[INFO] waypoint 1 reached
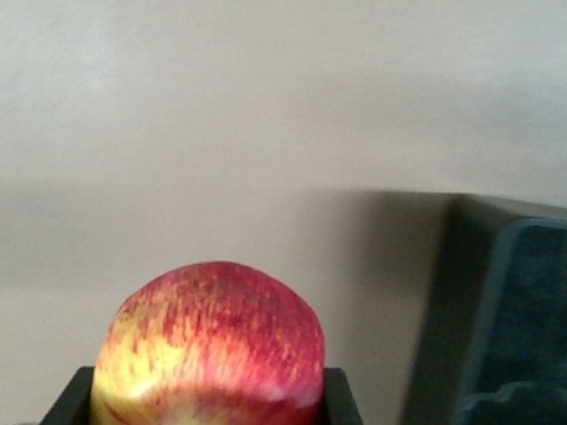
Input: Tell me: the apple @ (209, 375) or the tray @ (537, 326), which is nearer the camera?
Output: The apple.
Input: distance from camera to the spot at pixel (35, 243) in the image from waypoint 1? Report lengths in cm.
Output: 36.7 cm.
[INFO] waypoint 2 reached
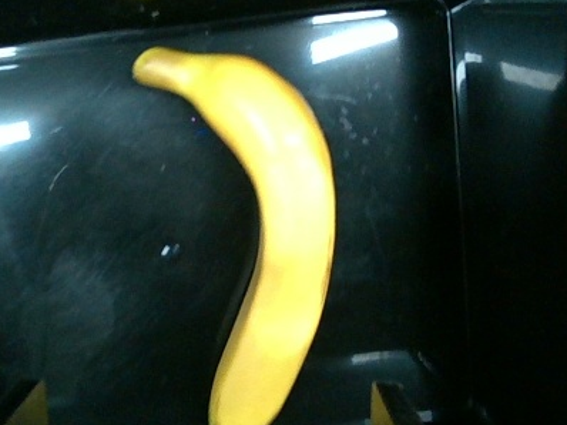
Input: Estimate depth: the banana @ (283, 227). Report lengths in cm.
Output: 23.7 cm.
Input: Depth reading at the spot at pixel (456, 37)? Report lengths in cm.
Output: 26.9 cm.
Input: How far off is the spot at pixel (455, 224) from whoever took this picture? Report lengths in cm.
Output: 28.8 cm.
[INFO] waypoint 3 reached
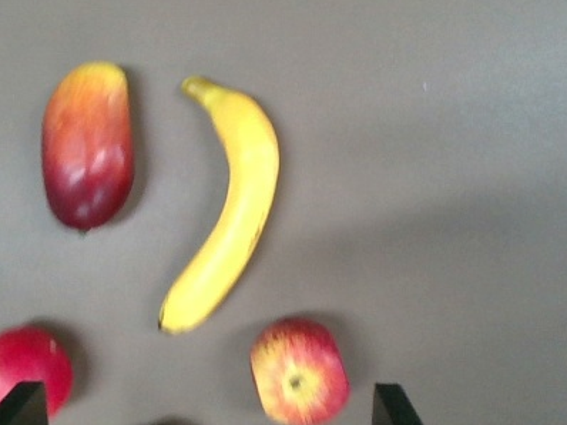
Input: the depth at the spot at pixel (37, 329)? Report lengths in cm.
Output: 42.8 cm.
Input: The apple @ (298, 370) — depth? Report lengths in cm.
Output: 37.3 cm.
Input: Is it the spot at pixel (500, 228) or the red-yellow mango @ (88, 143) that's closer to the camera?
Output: The red-yellow mango @ (88, 143).
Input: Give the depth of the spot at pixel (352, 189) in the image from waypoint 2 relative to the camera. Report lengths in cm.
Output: 27.8 cm.
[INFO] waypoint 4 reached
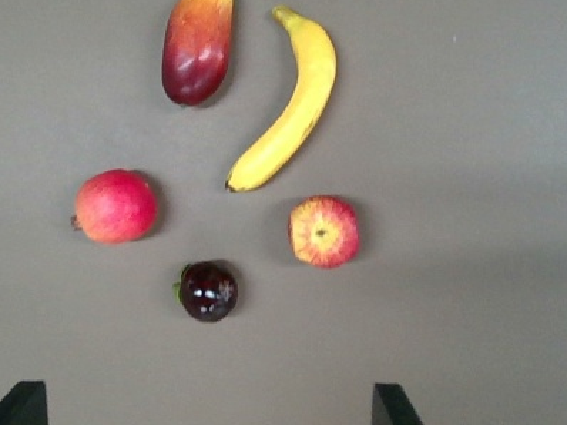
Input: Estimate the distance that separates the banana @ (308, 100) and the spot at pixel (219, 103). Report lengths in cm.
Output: 10.0 cm.
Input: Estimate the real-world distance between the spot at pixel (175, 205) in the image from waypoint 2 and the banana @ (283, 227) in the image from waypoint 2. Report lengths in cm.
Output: 6.2 cm.
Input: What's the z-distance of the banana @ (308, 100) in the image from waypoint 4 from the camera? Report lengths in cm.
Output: 53.2 cm.
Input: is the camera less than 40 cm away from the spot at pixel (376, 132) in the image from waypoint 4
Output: No.
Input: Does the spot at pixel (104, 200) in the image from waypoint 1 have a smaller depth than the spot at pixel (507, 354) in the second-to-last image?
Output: Yes.
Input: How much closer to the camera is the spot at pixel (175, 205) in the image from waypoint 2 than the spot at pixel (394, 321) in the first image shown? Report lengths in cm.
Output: 12.2 cm.
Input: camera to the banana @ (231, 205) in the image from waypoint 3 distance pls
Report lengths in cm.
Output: 39.2 cm.
